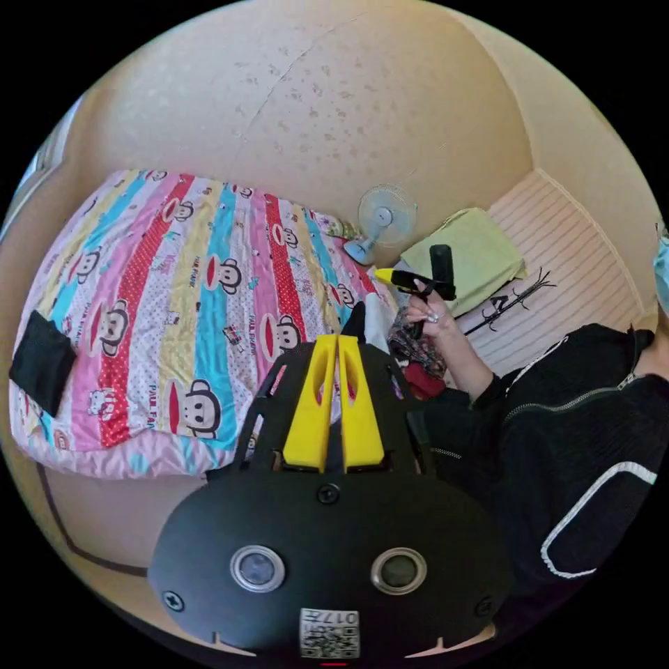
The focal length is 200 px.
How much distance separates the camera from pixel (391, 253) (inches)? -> 88.4 inches
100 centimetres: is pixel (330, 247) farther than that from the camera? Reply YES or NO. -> YES
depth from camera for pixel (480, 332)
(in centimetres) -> 192.3 centimetres
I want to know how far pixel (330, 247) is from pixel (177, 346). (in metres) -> 1.224 metres
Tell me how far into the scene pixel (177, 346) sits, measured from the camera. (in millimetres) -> 540 millimetres
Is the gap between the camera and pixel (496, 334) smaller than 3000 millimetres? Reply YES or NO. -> YES
